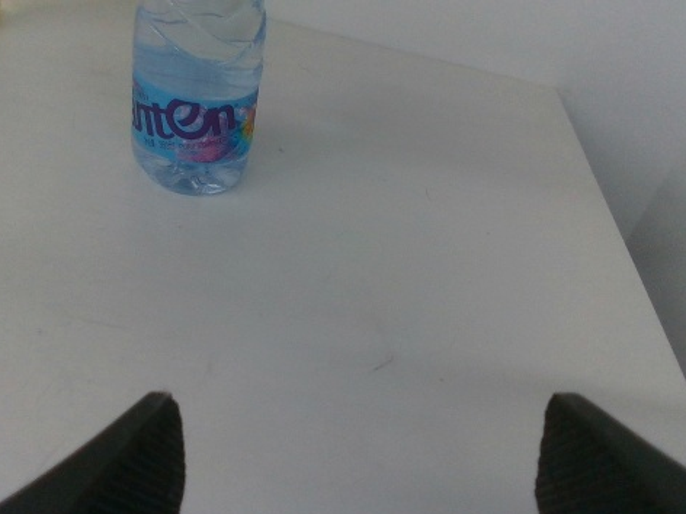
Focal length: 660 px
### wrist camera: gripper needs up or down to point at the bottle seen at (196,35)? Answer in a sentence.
Shift up, then it points at the bottle seen at (196,35).

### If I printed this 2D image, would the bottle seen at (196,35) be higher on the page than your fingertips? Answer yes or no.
Yes.

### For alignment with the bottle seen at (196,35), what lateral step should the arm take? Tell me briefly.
7.3 cm to the left or so.

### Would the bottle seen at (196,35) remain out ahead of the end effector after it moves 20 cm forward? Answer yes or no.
yes

